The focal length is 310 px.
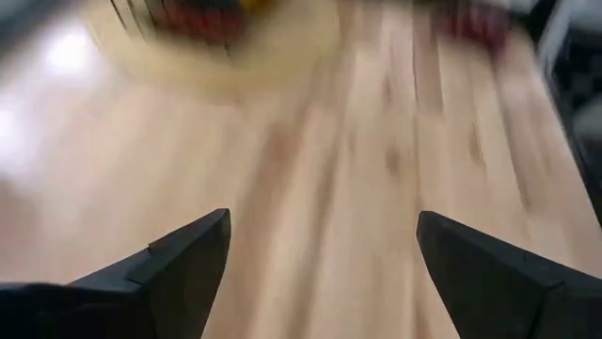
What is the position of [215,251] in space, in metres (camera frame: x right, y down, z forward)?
(-0.026, 0.024, 0.090)

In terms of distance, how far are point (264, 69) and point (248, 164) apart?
0.151 metres

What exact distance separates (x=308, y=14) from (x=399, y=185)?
32.4 centimetres

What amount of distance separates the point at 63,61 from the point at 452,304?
1.486 feet

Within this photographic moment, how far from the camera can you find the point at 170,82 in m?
0.365

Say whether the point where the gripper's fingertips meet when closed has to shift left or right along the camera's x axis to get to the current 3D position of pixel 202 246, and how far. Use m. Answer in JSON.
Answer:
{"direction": "left", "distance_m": 0.037}

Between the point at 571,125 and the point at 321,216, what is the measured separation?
0.423 m

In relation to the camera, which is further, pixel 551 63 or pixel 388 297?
pixel 551 63

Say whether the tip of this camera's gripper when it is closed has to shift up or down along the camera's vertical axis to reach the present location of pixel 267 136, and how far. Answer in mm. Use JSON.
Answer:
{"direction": "up", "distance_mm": 60}

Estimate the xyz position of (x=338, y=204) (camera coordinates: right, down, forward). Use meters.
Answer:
(0.036, 0.034, 0.314)

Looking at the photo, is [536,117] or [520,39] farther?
[520,39]

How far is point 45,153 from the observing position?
0.952 ft

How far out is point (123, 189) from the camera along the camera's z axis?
284 millimetres

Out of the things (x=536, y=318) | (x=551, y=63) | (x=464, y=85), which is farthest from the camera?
(x=551, y=63)

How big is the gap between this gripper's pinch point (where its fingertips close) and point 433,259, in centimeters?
3.5

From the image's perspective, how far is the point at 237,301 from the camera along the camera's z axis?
0.819 ft

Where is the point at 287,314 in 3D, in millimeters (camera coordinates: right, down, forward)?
(-13, 118, 250)

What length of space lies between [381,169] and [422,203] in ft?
0.191

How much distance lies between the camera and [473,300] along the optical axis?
7.8 cm

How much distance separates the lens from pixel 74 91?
33.5 centimetres

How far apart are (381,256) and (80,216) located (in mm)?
275

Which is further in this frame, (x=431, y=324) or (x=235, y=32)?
(x=235, y=32)

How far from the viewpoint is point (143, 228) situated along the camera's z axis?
0.269 m

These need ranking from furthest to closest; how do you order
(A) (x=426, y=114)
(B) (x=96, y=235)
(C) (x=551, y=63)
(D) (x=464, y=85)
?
(C) (x=551, y=63)
(D) (x=464, y=85)
(A) (x=426, y=114)
(B) (x=96, y=235)

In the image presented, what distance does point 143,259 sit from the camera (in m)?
0.068

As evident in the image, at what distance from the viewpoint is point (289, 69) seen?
0.410m

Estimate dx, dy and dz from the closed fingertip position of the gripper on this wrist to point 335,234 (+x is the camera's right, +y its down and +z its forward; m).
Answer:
(0.021, 0.042, 0.186)
